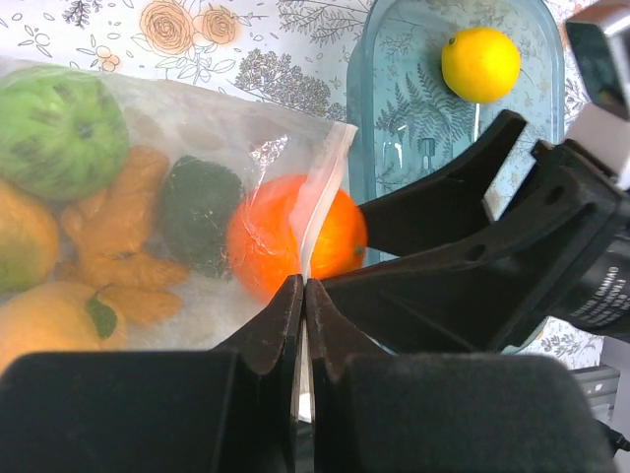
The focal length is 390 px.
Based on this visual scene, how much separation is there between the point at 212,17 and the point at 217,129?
0.088 meters

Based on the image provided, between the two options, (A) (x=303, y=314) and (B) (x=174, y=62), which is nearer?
(A) (x=303, y=314)

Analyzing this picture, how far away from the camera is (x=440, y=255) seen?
0.158 metres

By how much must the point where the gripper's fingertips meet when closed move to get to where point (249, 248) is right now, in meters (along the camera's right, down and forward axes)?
(-0.027, -0.014, 0.042)

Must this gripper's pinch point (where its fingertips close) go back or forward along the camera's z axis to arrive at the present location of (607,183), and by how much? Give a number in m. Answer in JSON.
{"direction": "back", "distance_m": 0.023}

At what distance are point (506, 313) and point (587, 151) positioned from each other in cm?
8.2

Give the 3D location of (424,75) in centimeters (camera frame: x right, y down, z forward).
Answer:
(12.6, -17.6, 41.0)

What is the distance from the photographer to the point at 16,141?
0.234 m

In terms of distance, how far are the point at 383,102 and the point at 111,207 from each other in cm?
27.2

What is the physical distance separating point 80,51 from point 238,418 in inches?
12.59

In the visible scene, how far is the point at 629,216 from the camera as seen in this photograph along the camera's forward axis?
0.121 meters

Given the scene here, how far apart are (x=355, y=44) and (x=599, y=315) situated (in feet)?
1.014

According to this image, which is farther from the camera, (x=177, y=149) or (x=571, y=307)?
(x=177, y=149)

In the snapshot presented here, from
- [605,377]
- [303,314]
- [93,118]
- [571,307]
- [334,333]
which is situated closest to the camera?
[334,333]

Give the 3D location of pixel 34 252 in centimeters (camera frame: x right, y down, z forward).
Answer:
(-17.4, 0.8, 24.3)

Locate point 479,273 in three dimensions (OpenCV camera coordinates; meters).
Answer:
(0.068, 0.013, 0.152)

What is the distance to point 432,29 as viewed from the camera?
0.408 meters

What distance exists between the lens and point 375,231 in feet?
0.786

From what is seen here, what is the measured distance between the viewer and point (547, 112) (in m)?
0.510

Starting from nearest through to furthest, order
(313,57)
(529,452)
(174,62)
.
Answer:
(529,452), (174,62), (313,57)

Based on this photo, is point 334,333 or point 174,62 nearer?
point 334,333

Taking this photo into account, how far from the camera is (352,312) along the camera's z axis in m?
0.180

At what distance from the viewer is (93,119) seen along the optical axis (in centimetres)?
26.7

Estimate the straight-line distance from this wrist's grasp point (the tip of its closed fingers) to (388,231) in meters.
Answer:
0.105

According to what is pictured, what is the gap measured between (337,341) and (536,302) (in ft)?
0.316

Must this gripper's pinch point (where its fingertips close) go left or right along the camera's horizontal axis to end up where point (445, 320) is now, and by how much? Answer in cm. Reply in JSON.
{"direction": "right", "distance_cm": 6.2}

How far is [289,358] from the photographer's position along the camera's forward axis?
0.076m
